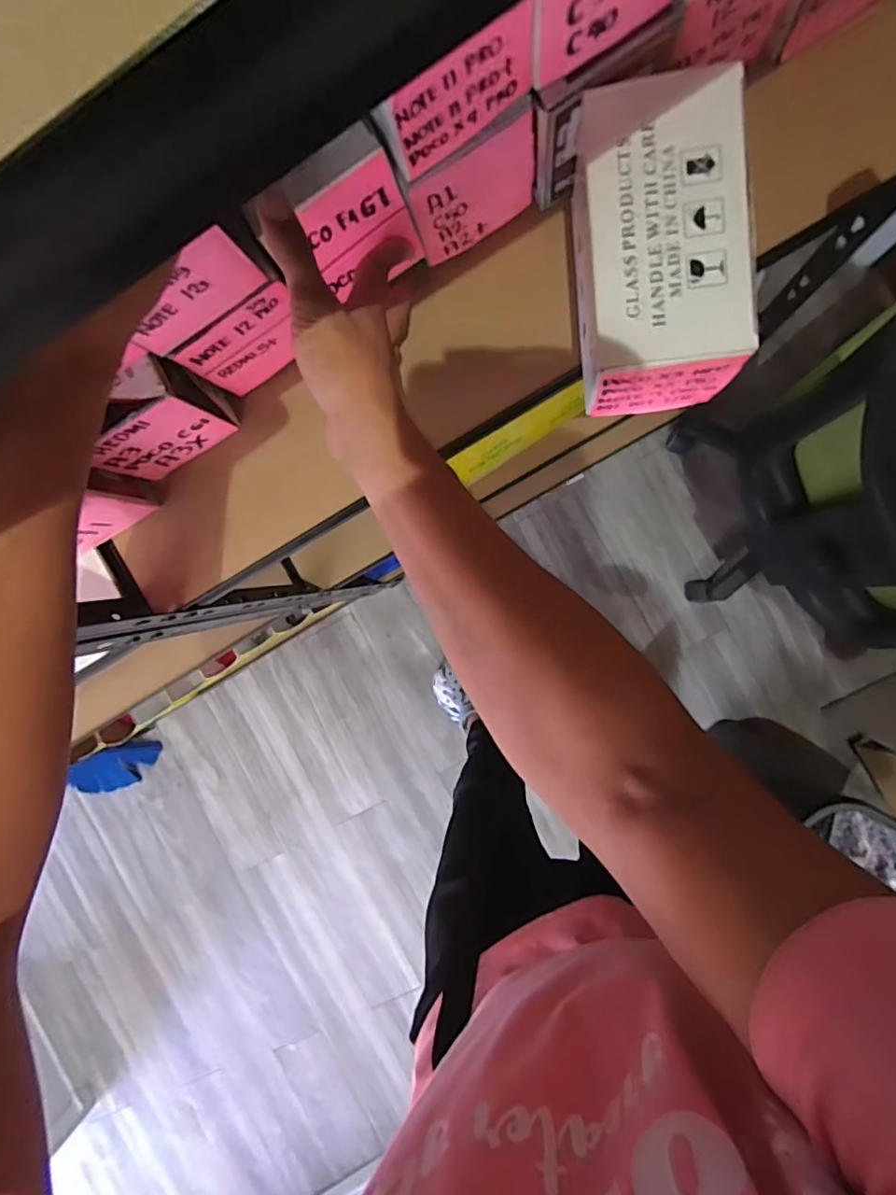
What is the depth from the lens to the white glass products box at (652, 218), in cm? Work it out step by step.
Opposite edges: (654, 74), (671, 411)
Actual size across the line of sight ≈ 22.8 cm
Size in the image = sqrt((671 - 654)^2 + (411 - 74)^2) = 337 px
Focal length ≈ 540 px
Depth = focal length * actual size / size in the image = 540 * 22.8 / 337 = 36.5 cm
